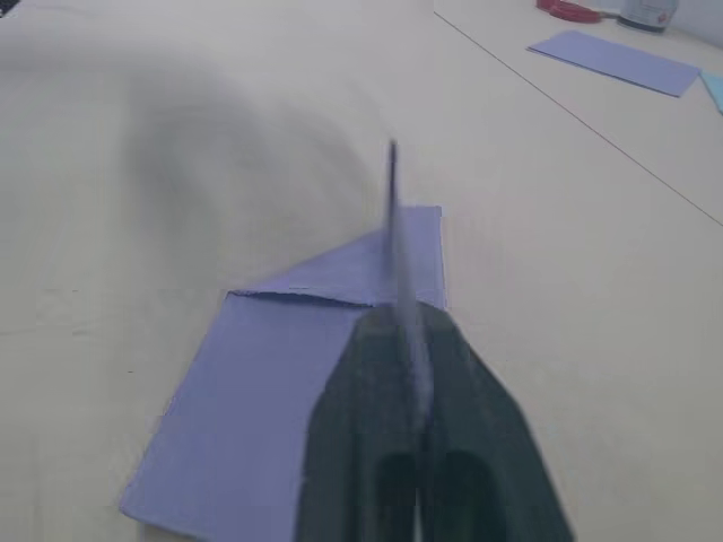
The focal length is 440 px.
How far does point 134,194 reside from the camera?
17.5 centimetres

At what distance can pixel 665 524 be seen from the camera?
0.110 metres

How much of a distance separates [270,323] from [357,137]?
0.136 m

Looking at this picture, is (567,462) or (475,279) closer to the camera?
(567,462)

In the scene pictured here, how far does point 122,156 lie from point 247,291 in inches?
3.95

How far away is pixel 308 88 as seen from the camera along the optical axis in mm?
274

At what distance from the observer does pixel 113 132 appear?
0.206 meters

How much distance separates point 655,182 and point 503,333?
18.5 cm

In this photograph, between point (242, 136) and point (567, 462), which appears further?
point (242, 136)

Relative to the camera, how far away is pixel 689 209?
243mm

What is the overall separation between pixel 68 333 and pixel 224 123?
0.445 ft

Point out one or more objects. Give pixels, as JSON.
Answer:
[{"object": "paper", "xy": [281, 373]}]

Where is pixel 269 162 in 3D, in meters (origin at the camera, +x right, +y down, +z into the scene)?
(-0.043, -0.049, 0.204)

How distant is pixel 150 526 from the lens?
0.094m

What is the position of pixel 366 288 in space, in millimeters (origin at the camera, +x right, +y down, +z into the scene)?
(2, 7, 149)

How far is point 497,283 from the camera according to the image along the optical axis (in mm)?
167

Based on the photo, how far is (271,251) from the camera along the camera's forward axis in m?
0.162

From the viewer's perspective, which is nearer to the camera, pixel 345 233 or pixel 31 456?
pixel 31 456
